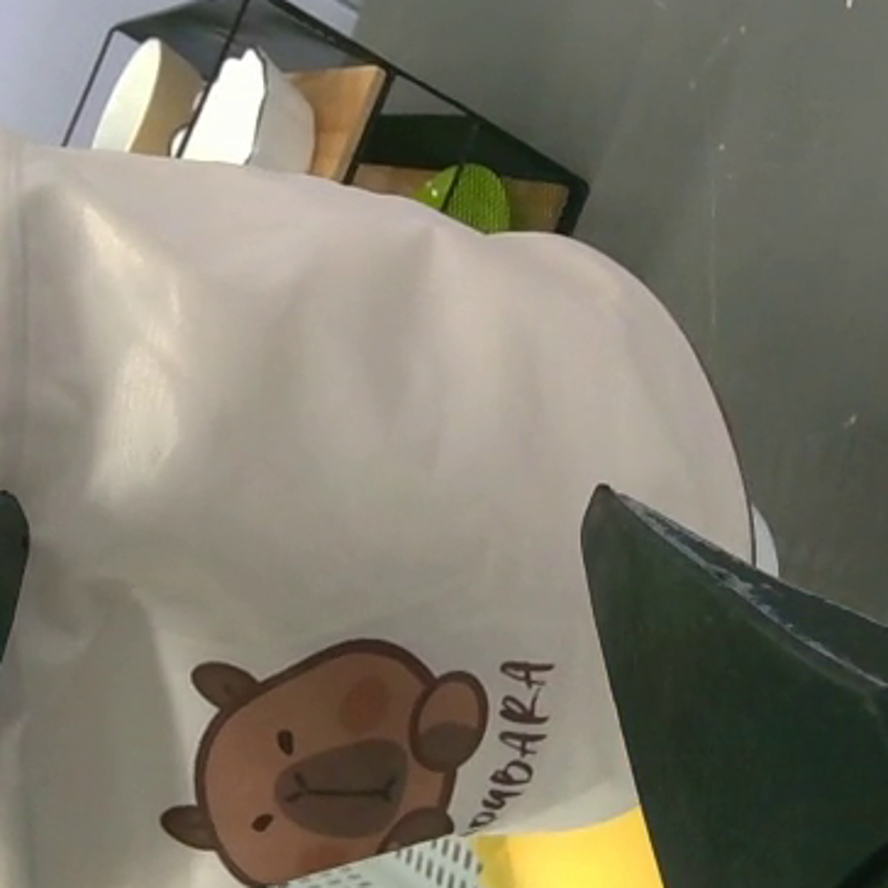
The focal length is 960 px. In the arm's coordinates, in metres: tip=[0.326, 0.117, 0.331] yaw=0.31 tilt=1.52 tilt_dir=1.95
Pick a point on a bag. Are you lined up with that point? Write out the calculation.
Bag: pixel (303, 423)
Spot straight below the gripper: (544, 591)
Error right in the picture ≈ -0.003 m
Error up in the picture ≈ 0.019 m
Picture right, in the arm's axes = (cos(yaw), sin(yaw)) = (cos(0.31), sin(0.31)) = (0.952, 0.305)
Picture up, in the arm's axes = (-sin(yaw), cos(yaw)) = (-0.305, 0.952)
Move = error right · picture right + error up · picture up = -0.003 · (0.952, 0.305) + 0.019 · (-0.305, 0.952) = (-0.009, 0.017) m
Target = tip + move = (0.326, 0.117) + (-0.009, 0.017) = (0.317, 0.134) m
Distance to move = √((-0.009)² + 0.017²) = 0.019 m
Lined up (within 0.02 m)? 0.019 < 0.02, so yes
